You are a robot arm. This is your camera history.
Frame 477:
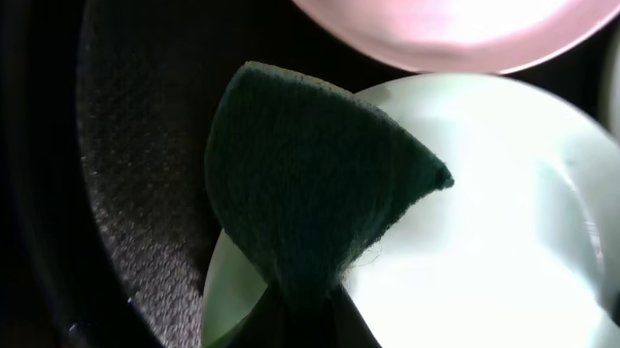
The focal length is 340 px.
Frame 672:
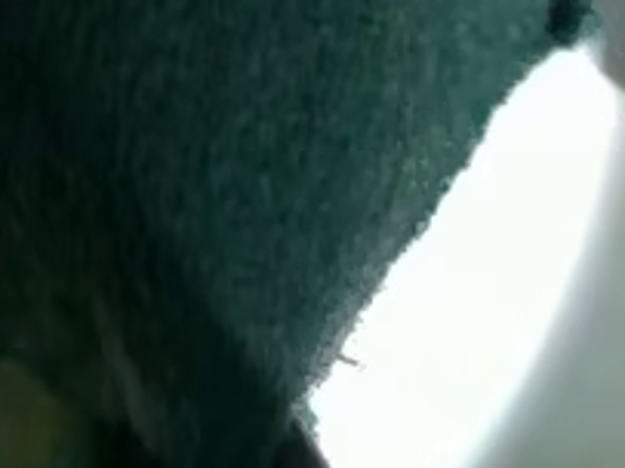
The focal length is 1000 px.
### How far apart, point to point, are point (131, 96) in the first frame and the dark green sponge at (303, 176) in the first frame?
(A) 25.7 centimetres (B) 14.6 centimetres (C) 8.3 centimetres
C

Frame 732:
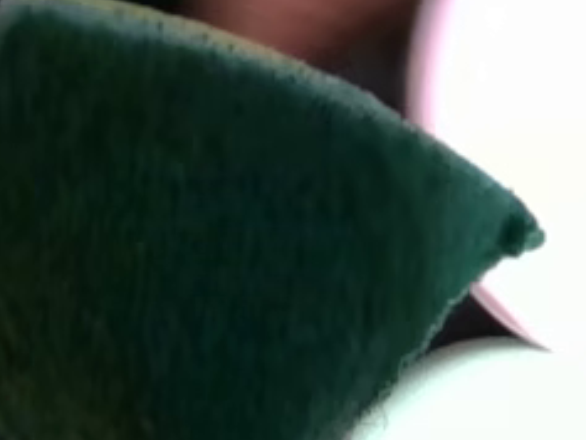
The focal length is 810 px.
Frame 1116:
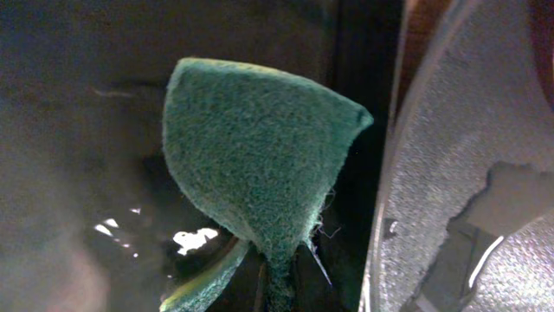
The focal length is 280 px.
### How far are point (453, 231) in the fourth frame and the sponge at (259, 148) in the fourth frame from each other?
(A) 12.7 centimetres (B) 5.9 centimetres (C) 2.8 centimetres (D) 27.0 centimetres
A

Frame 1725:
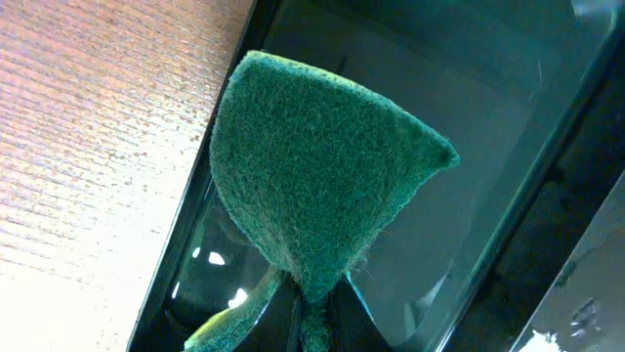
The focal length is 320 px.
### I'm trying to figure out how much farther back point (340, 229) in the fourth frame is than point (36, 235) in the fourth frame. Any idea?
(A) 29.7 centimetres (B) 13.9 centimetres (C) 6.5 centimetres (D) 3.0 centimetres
D

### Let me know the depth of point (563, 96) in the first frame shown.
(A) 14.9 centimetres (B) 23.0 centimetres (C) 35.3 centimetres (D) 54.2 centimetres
A

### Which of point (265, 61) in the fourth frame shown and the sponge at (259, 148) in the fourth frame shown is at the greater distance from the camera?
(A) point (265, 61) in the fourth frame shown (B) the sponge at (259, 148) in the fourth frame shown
A

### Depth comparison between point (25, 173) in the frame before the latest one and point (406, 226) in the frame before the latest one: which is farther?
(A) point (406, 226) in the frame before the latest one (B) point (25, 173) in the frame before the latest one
A

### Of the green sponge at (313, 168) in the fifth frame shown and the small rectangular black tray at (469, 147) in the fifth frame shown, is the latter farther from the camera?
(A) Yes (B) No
A

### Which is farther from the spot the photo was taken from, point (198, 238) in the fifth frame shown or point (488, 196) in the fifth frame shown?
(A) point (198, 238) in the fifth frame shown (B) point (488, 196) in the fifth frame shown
B

